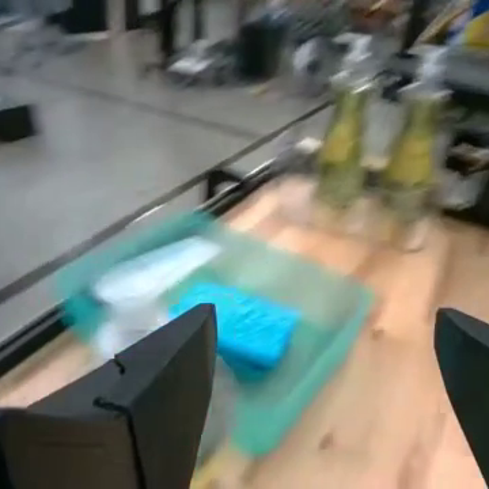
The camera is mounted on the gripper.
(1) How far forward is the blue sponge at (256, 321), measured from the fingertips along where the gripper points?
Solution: 258 mm
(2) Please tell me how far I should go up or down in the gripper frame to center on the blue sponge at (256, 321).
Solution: down 144 mm
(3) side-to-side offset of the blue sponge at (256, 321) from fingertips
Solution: left 44 mm
